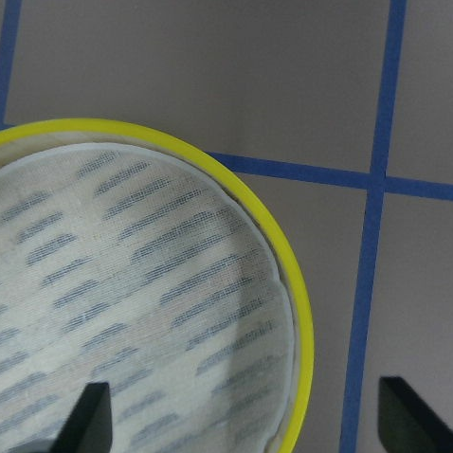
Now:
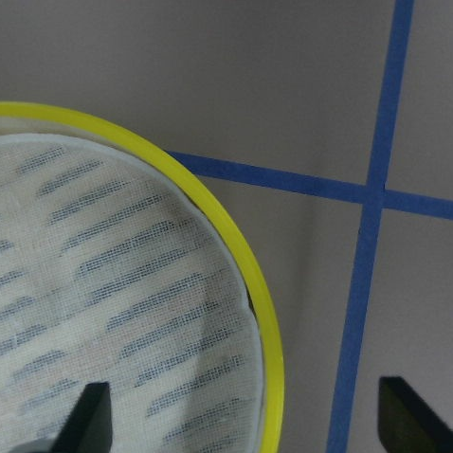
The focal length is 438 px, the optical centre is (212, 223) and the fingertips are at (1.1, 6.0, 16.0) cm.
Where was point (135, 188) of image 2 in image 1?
[178, 184]
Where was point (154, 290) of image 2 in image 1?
[198, 270]
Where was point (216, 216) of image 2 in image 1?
[250, 204]
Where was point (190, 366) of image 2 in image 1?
[231, 331]
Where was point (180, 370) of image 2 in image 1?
[223, 334]
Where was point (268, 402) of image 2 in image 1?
[303, 352]
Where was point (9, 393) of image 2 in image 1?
[81, 361]
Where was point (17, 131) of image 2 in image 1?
[76, 141]
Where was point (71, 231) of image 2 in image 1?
[126, 223]
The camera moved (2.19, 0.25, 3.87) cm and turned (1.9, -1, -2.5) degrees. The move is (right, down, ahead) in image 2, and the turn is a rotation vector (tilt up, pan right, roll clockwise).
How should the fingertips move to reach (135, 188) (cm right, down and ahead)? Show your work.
In image 1: (178, 184)
Lens distortion: small
Without the rotation = (178, 184) rotated by (-1.9, 1, 2.5) degrees = (187, 197)
Shift in x = 187 − 135 = 52 px
Pixels from centre = 187 − 212 = -25 px
Depth = (focal length × move right − pixels from centre × move ahead) ÷ shift = (438 × 2.19 − (-25) × 3.87) ÷ 52 = (959.22 − (-96.75)) ÷ 52 = 1055.97 ÷ 52 = 20.3 cm
Right of the camera = (x − centre x) × depth ÷ focal length = (135 − 212) × 20.3 ÷ 438 = -3.6 cm
Down from the camera = (y − centre y) × depth ÷ focal length = (188 − 223) × 20.3 ÷ 438 = -1.6 cm
From the fingertips = (right, down, depth) − fingertips = (-3.6, -1.6, 20.3) − (1.1, 6.0, 16.0) = (-4.7, -7.6, 4.3) cm
Is that point where the fingertips would close? no
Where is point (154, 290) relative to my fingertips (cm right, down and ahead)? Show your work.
In image 1: (198, 270)
Lens distortion: small
Without the rotation = (198, 270) rotated by (-1.9, 1, 2.5) degrees = (203, 284)
Shift in x = 203 − 154 = 49 px
Pixels from centre = 203 − 212 = -9 px
Depth = (focal length × move right − pixels from centre × move ahead) ÷ shift = (438 × 2.19 − (-9) × 3.87) ÷ 49 = (959.22 − (-34.83)) ÷ 49 = 994.05 ÷ 49 = 20.3 cm
Right of the camera = (x − centre x) × depth ÷ focal length = (154 − 212) × 20.3 ÷ 438 = -2.7 cm
Down from the camera = (y − centre y) × depth ÷ focal length = (290 − 223) × 20.3 ÷ 438 = 3.1 cm
From the fingertips = (right, down, depth) − fingertips = (-2.7, 3.1, 20.3) − (1.1, 6.0, 16.0) = (-3.8, -2.9, 4.3) cm
Is that point where the fingertips would close? no
